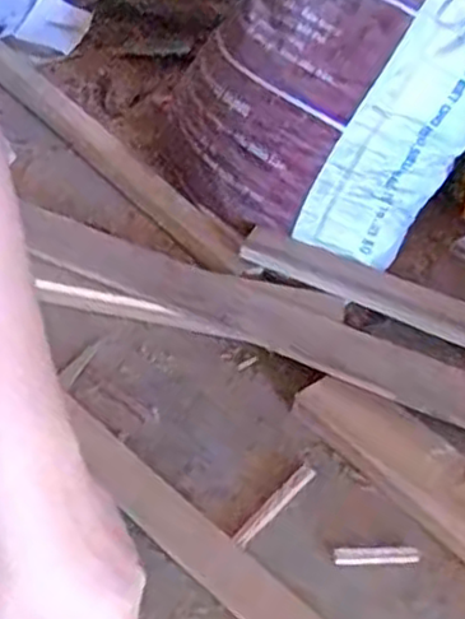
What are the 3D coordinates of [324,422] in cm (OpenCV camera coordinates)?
(7.8, 9.5, 71.9)

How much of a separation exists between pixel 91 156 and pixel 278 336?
37.9 cm

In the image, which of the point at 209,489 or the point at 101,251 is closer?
the point at 209,489

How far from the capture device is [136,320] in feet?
2.621

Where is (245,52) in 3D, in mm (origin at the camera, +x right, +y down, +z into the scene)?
(14, -271, 851)

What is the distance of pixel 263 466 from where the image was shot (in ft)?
2.291

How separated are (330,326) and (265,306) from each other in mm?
67

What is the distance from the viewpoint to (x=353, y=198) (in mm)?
840

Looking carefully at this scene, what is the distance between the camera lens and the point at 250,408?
74.2cm

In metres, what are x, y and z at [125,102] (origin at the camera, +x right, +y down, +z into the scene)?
(-0.149, -0.288, 1.122)

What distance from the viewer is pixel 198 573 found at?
0.610 metres

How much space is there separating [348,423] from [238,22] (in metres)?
0.437

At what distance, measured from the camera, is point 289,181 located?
2.778 ft

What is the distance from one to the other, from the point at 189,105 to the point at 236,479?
0.439 m

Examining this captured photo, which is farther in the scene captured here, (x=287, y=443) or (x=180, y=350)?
(x=180, y=350)

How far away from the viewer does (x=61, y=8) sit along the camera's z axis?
1267 mm

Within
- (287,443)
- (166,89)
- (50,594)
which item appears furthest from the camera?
(166,89)

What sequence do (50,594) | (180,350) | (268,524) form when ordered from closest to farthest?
(50,594), (268,524), (180,350)

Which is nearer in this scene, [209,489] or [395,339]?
[209,489]

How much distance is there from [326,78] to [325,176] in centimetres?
9.8

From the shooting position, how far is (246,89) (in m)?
0.843

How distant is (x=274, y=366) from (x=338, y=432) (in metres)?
0.090

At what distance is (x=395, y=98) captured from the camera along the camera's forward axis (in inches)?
31.50
